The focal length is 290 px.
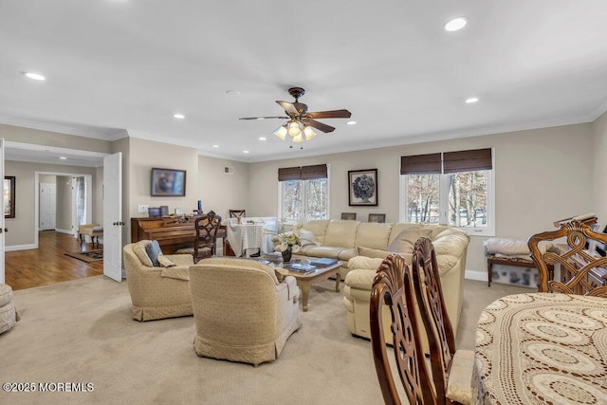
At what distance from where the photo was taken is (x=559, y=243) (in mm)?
4293

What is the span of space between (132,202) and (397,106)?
4484 mm

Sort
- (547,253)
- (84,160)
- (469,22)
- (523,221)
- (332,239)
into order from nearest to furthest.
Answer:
(547,253)
(469,22)
(523,221)
(332,239)
(84,160)

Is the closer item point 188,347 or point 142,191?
point 188,347

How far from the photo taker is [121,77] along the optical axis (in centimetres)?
282

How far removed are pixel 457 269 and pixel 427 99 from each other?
6.46 ft

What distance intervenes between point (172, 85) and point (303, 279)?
8.29 feet

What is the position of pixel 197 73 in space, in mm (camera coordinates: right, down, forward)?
(-989, -1207, 2740)

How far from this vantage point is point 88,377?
86.4 inches

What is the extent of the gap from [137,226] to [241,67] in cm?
355

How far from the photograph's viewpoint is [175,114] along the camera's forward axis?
4.02 metres

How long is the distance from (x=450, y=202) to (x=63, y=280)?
6646mm

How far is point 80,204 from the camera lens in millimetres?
9578

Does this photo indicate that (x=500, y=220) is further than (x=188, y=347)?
Yes

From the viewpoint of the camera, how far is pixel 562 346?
2.97ft

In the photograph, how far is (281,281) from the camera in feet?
8.77

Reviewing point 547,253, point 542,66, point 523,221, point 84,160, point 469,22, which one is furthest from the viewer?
point 84,160

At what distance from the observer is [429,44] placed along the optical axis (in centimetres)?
222

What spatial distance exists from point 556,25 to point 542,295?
1820 millimetres

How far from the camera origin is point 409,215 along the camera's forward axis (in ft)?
18.4

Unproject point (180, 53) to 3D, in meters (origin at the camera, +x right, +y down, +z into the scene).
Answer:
(-1.00, -1.21, 2.38)

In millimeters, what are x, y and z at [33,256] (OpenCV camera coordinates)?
(-6128, 1228, 6652)

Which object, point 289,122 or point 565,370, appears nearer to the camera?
point 565,370
